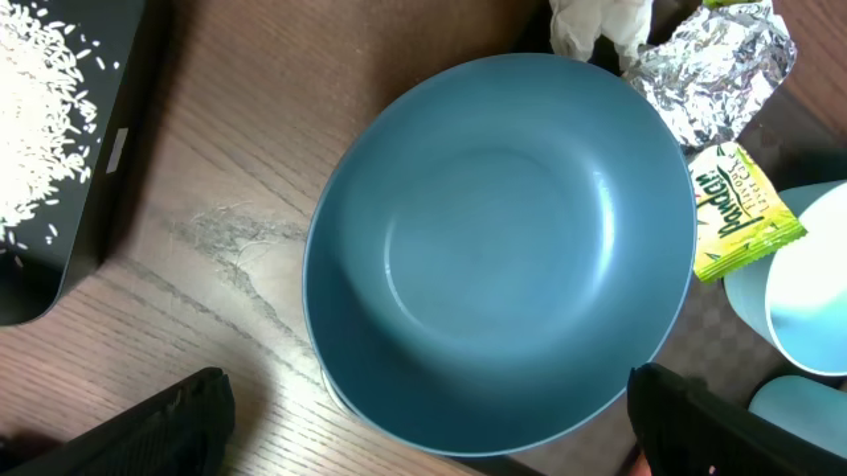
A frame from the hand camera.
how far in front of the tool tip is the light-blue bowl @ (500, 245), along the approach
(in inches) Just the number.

6.2

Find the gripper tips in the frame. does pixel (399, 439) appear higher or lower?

lower

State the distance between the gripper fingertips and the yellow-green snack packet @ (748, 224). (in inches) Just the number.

8.9

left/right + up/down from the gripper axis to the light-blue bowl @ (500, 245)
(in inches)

right: 1.7 / down: 1.7

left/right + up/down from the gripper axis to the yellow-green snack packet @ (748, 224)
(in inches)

right: 6.9 / down: 0.9

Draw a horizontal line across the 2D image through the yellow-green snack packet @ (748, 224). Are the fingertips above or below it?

below

